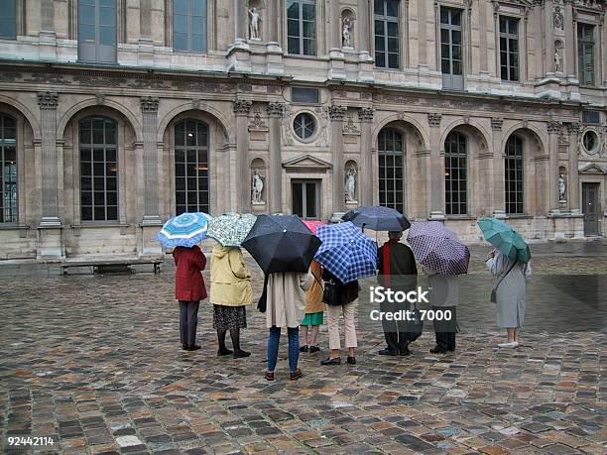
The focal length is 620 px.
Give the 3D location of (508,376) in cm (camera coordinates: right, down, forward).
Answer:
(216, 157, 653)

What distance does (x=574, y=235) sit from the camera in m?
29.5

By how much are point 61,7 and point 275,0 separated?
7.74 metres

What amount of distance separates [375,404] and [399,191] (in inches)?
866

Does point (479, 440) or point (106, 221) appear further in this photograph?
point (106, 221)

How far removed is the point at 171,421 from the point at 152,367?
2.01 metres

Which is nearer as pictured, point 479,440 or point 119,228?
point 479,440

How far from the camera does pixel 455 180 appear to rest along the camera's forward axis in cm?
2812

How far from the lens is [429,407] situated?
18.0ft

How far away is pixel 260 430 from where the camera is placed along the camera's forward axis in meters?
4.95

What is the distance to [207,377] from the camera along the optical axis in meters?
6.65

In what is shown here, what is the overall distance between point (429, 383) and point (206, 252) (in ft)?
57.1

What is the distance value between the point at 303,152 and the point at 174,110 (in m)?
5.17

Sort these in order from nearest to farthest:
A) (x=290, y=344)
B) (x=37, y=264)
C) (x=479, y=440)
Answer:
(x=479, y=440)
(x=290, y=344)
(x=37, y=264)

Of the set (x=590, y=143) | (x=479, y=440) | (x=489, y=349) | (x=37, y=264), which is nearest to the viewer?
(x=479, y=440)

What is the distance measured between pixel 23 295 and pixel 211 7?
14.3 meters

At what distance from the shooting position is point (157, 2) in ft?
73.9

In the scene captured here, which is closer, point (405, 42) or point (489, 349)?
point (489, 349)

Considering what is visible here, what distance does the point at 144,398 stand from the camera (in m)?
5.83

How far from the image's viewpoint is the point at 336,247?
6879 millimetres

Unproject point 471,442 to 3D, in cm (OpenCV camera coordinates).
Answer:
(126, 161, 464)

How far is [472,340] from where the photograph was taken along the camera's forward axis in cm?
843

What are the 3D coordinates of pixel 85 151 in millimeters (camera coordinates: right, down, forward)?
(-7722, -2709, 22016)
